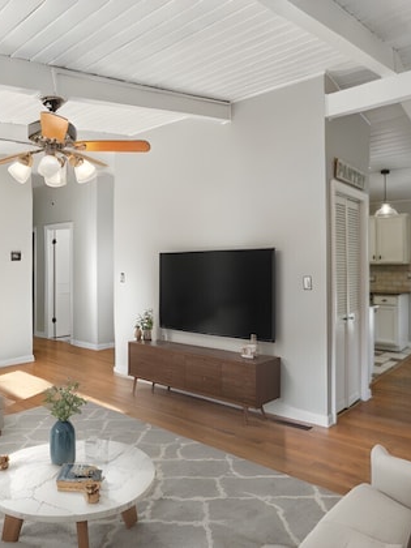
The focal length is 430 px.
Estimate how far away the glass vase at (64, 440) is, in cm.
237.9
